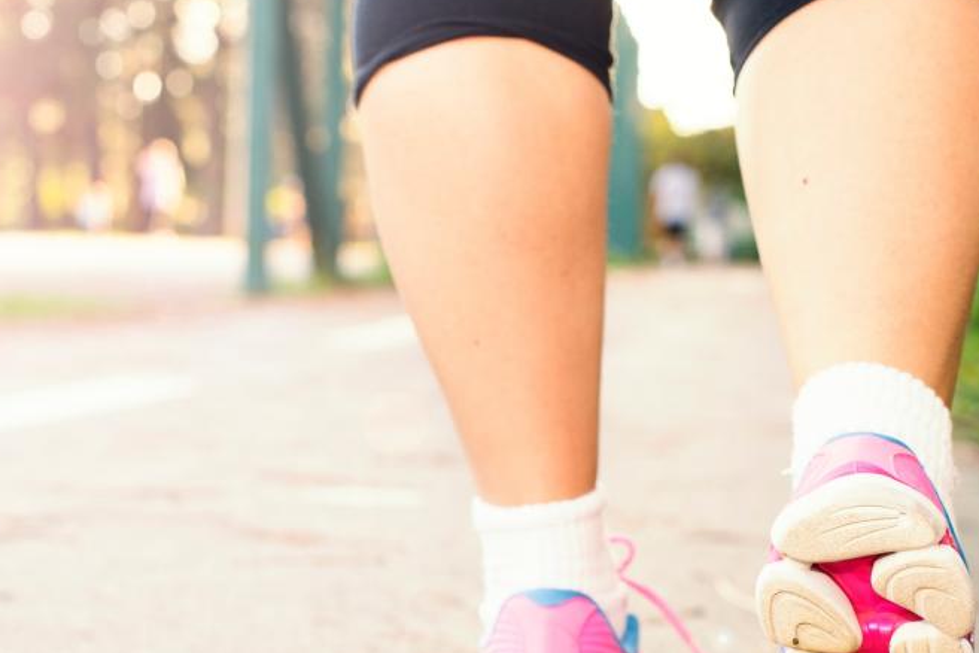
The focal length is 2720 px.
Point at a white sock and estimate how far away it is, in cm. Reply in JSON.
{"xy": [873, 415], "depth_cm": 115.8}
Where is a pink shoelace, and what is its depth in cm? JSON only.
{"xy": [656, 598], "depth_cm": 144.1}
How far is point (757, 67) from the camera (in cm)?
125.7
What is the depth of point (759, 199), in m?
1.246
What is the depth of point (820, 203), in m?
1.211
